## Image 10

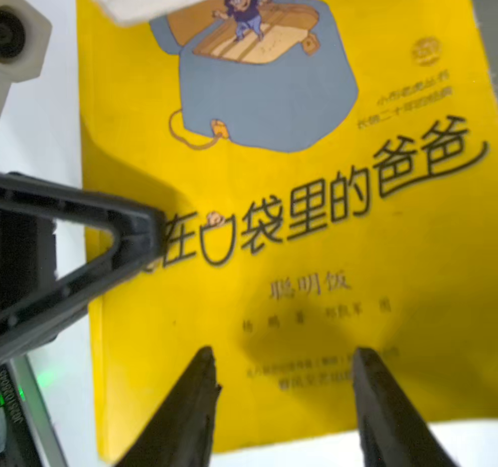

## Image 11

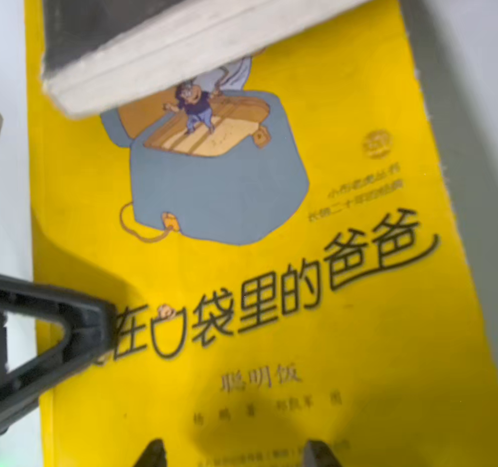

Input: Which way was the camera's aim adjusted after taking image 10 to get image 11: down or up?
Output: up
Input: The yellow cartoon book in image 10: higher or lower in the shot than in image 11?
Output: higher
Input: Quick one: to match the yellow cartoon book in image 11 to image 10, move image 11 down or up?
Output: up
